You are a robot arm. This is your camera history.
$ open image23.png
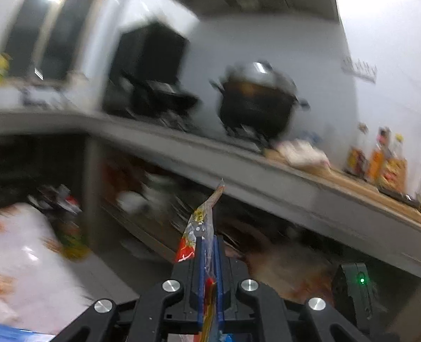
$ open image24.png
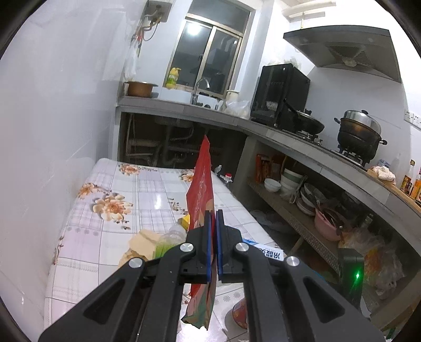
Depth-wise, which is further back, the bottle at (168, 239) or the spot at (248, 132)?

the spot at (248, 132)

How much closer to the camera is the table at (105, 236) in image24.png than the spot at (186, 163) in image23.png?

27.9 cm

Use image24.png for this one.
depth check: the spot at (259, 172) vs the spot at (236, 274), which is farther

the spot at (259, 172)

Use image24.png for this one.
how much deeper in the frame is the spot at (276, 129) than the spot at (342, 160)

about 37.1 cm

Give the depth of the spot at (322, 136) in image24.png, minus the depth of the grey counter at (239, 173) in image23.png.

60.6 cm

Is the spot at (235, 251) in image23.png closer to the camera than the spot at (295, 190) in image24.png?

yes

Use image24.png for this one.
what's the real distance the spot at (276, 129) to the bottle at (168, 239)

about 86.4 cm

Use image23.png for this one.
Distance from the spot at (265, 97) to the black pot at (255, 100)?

about 3.2 cm

